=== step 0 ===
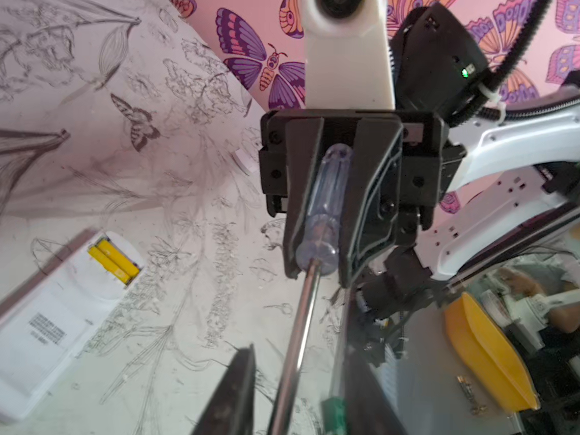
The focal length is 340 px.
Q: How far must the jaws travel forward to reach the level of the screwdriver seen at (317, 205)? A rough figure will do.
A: about 2 inches
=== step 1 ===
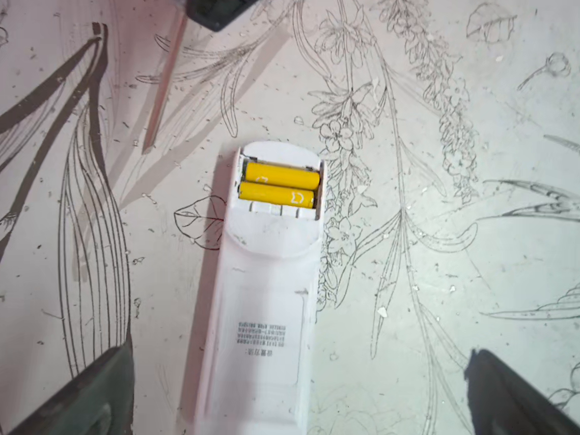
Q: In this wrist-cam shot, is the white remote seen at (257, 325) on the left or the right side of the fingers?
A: left
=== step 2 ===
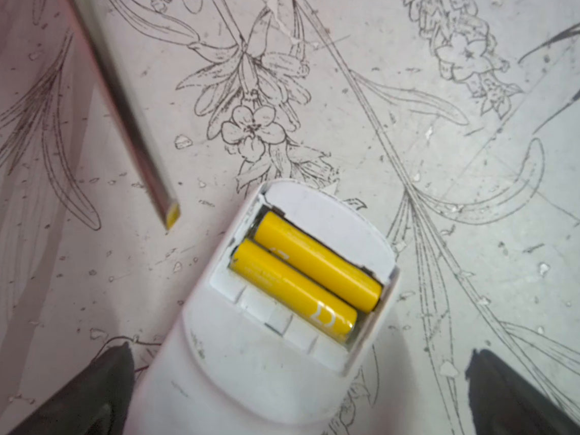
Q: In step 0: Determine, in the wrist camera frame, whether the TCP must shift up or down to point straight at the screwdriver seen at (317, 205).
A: up
